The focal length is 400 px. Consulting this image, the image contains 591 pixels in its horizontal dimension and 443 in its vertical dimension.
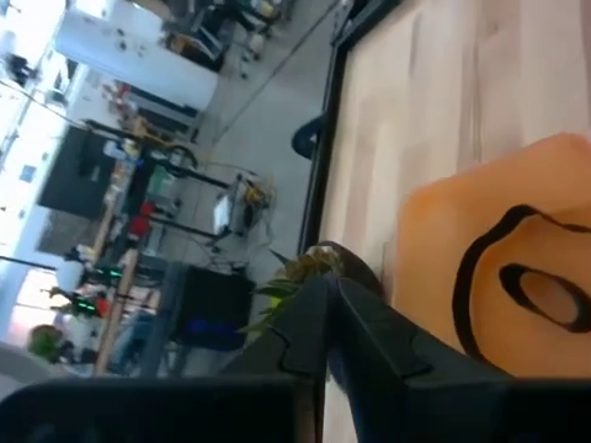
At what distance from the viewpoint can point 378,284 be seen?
1.218 ft

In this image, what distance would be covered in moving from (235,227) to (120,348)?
1247 mm

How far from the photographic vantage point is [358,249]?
430mm

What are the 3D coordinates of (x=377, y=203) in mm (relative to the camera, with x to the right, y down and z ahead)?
(87, -19, 425)

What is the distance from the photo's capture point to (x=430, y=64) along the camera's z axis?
41.5cm

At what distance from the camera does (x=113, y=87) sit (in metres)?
4.304

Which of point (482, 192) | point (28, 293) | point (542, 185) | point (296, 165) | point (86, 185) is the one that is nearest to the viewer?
point (542, 185)

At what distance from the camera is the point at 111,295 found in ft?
9.526

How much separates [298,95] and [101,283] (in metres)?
2.046

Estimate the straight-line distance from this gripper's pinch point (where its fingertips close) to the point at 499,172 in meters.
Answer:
0.170

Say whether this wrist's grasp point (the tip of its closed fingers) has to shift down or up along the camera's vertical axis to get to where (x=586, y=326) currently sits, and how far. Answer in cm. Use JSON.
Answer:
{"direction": "down", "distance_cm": 3.8}

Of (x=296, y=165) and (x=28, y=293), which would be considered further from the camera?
(x=28, y=293)

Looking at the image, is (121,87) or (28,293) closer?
(28,293)

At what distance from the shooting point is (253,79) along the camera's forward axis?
168.53 inches

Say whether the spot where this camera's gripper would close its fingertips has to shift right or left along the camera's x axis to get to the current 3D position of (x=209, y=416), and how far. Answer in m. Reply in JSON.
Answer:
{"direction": "left", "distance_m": 0.018}

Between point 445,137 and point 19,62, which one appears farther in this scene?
point 19,62

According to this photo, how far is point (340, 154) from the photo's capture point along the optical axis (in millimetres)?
528

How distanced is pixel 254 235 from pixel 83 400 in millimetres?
3026

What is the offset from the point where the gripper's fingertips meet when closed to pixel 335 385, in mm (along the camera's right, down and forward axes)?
(30, 144, 285)

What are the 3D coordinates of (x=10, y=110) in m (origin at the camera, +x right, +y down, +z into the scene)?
(-2.694, -1.053, 3.737)

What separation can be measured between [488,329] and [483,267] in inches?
1.71

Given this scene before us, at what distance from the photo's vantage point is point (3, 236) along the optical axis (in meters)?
3.700

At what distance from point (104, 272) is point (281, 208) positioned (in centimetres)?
142.0

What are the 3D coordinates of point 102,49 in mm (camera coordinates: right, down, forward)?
(-1993, -1776, 4104)

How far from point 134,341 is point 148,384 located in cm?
312.5

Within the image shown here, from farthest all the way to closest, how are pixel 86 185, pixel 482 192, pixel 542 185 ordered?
1. pixel 86 185
2. pixel 482 192
3. pixel 542 185

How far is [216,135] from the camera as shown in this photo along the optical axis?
479.4 centimetres
